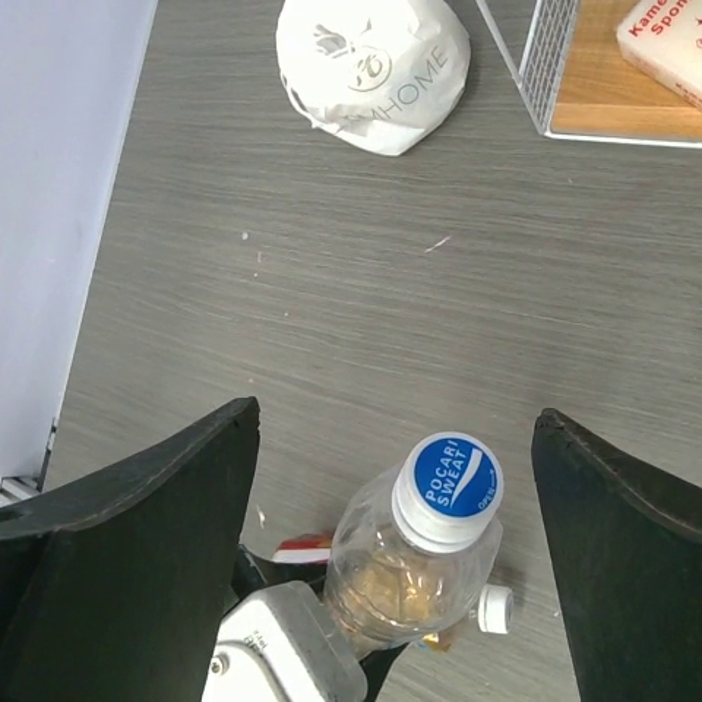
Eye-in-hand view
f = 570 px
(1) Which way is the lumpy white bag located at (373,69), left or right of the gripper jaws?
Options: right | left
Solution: left
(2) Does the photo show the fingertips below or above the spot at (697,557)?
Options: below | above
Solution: above
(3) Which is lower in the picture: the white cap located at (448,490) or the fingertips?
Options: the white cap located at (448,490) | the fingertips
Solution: the white cap located at (448,490)
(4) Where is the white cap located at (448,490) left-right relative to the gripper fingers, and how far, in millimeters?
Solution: 15 millimeters to the right
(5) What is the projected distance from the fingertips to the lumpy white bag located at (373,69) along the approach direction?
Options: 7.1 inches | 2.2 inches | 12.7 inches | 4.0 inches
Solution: 12.7 inches
